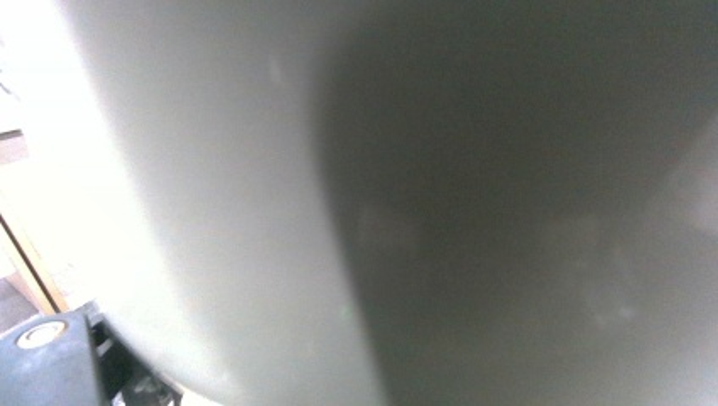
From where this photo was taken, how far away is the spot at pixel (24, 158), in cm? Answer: 114.0 cm
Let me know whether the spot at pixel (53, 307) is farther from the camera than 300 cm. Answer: No
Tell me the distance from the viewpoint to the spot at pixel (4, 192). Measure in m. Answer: 1.101 m
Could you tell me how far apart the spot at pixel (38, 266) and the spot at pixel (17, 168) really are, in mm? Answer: 342 mm
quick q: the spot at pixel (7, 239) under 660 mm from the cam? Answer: No
